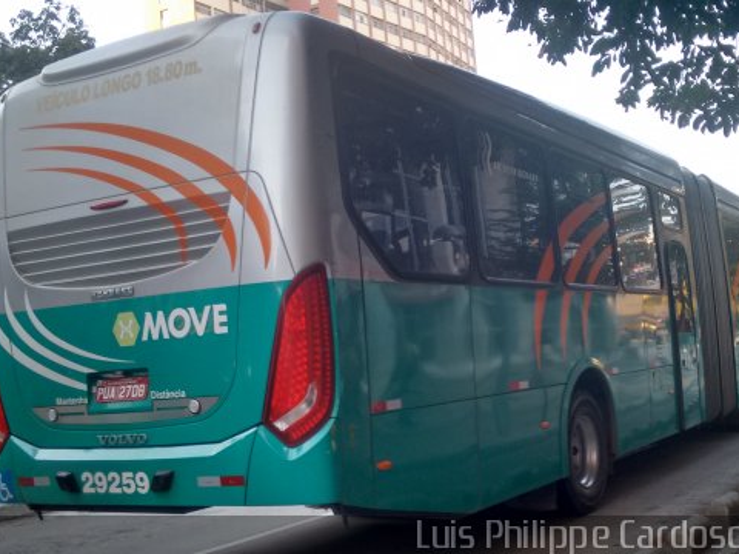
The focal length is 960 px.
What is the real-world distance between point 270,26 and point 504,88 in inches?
94.4

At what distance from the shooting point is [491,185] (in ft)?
22.5

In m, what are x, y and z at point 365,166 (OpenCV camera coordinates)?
(-0.02, -0.64, 5.60)

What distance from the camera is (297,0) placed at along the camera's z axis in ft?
211

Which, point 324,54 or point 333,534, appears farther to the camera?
point 333,534

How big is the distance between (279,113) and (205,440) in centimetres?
185

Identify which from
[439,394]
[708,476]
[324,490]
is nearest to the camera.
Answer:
[324,490]

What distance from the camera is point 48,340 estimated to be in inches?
239

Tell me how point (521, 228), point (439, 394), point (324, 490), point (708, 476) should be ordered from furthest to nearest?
point (708, 476), point (521, 228), point (439, 394), point (324, 490)

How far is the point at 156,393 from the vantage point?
5.54 metres

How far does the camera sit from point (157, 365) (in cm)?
554

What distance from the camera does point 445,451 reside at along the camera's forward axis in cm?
595

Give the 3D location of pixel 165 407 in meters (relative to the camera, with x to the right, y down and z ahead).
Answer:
(-1.16, 0.74, 5.51)

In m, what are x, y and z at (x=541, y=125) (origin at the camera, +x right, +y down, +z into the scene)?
(1.38, -1.22, 7.76)

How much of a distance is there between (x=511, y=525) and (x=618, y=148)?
387 cm

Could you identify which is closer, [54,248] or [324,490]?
[324,490]

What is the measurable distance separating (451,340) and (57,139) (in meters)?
2.83

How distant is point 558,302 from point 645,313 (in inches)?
89.1

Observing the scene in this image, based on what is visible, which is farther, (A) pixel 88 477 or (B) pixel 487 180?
(B) pixel 487 180

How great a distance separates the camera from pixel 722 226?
12745mm

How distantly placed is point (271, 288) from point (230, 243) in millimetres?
393

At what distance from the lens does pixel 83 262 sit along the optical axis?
599 cm

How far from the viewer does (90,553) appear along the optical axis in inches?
314
